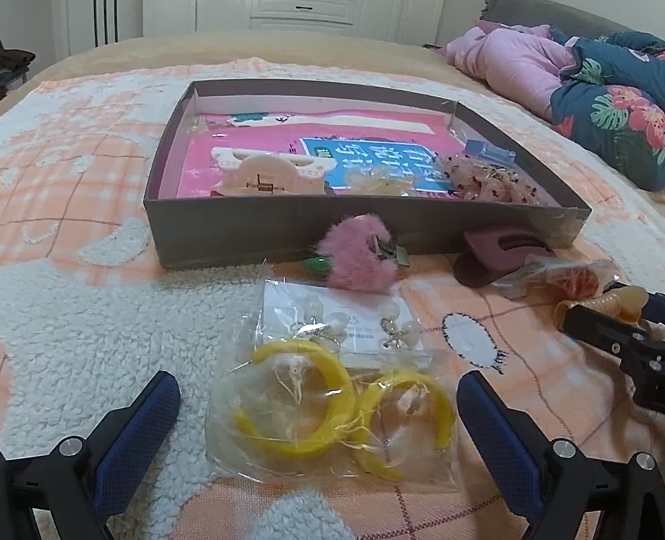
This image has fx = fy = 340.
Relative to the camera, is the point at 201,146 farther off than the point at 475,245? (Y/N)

Y

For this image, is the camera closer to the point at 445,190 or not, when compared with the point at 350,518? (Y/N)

N

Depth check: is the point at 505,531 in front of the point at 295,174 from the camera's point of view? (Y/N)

Y

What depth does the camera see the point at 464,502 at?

about 87 millimeters

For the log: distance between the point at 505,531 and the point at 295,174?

about 188 millimeters

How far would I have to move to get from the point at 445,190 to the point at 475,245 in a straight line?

about 101 millimeters

